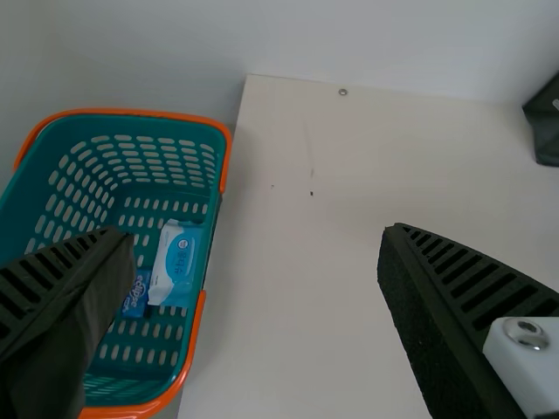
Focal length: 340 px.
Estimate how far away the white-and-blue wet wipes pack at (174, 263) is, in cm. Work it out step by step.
Actual size ~ 13.8 cm
Edges: (167, 304), (183, 221)
Size in pixels = sqrt((183 - 167)**2 + (304 - 221)**2) = 85 px
Depth = focal length * actual size / size in pixels = 340 * 13.8 / 85 = 55.2 cm
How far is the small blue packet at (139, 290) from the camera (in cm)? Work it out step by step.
Actual size ~ 7.6 cm
Edges: (130, 317), (147, 269)
Size in pixels = sqrt((147 - 130)**2 + (317 - 269)**2) = 51 px
Depth = focal length * actual size / size in pixels = 340 * 7.6 / 51 = 50.7 cm
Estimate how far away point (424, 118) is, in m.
0.56
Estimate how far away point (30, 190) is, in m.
0.44
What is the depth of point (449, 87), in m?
0.57
